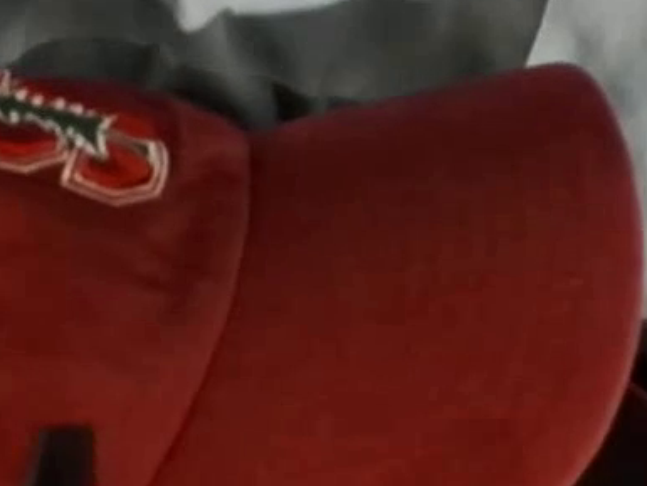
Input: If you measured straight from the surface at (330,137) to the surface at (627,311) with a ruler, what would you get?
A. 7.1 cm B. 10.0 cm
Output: A.
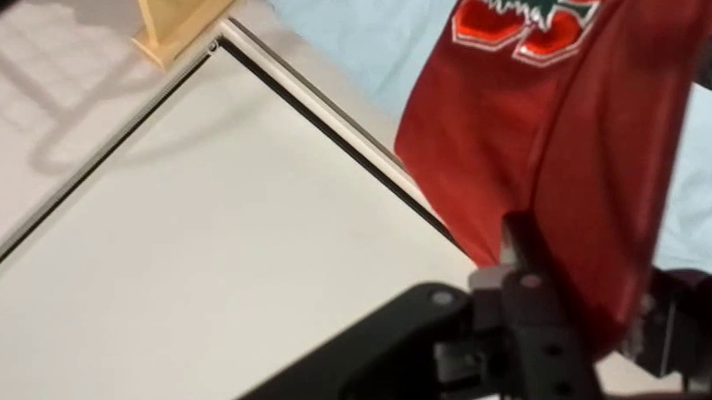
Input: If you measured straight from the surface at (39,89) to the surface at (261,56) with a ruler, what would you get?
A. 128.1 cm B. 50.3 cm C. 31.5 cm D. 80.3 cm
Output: B.
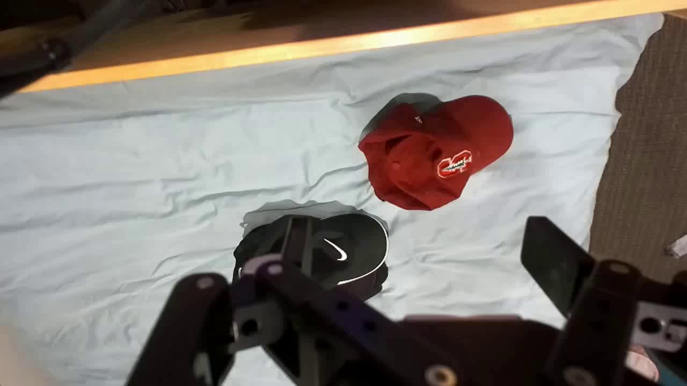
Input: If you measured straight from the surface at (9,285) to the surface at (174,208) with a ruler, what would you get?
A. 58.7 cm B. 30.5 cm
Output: A.
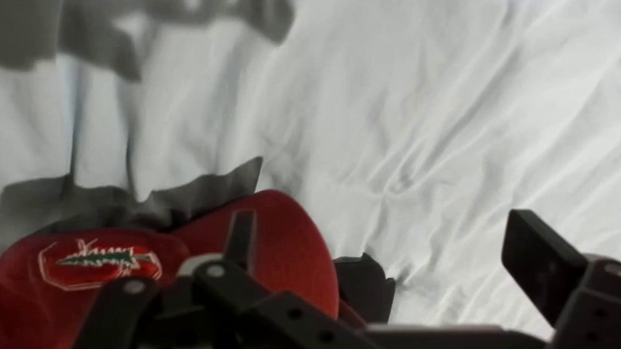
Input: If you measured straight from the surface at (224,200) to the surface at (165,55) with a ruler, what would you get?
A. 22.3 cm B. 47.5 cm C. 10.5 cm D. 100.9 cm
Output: C.
